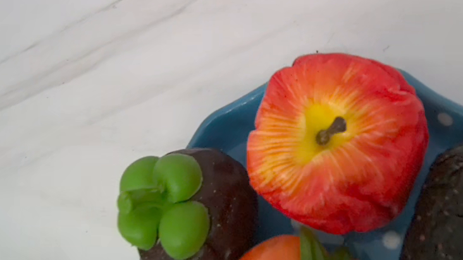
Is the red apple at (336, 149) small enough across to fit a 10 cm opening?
Yes
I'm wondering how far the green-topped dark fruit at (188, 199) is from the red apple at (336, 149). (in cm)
Roughly 6.7 cm
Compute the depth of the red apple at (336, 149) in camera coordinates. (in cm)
Roughly 14.3 cm
